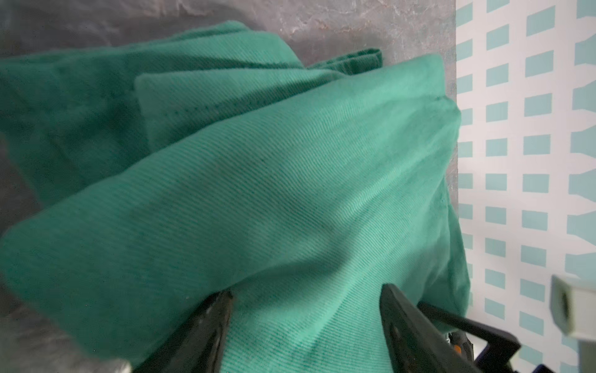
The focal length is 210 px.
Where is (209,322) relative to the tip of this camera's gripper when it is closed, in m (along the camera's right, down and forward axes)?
(-0.034, -0.002, -0.019)

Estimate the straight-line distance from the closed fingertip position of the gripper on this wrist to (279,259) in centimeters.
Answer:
1.9

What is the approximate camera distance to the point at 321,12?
0.154m

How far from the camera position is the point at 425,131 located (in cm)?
16.9

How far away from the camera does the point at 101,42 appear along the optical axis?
0.263 ft

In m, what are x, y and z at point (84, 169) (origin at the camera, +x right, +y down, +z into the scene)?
(-0.079, -0.004, 0.076)

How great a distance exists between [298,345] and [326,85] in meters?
0.130

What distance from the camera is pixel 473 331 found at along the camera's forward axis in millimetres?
199

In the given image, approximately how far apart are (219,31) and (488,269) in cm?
58.7

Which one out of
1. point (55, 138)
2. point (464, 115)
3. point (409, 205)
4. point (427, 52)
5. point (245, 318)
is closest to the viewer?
point (55, 138)

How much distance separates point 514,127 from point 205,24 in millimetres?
515

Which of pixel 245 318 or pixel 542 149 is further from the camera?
pixel 542 149

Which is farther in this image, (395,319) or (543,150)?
(543,150)

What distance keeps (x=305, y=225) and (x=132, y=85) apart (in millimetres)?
94

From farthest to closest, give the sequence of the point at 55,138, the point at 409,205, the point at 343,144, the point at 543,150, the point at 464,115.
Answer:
1. the point at 464,115
2. the point at 543,150
3. the point at 409,205
4. the point at 343,144
5. the point at 55,138

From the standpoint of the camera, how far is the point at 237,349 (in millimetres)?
89

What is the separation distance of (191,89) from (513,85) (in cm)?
52.9

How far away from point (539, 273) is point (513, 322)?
11.1 cm

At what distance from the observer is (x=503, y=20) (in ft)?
1.223

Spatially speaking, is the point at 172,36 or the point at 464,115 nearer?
the point at 172,36

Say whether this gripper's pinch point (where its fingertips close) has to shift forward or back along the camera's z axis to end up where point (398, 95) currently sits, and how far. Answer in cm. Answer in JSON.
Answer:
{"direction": "forward", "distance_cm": 5.6}

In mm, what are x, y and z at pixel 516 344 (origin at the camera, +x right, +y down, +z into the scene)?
(195, 138, 187)

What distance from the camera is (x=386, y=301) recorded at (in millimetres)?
88

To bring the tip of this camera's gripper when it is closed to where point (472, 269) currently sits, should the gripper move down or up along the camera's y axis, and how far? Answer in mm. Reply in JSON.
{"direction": "down", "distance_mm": 128}

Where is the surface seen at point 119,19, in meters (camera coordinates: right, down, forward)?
(-0.073, -0.061, 0.084)

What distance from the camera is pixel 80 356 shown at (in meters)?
0.078

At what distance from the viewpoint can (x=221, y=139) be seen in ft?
0.272
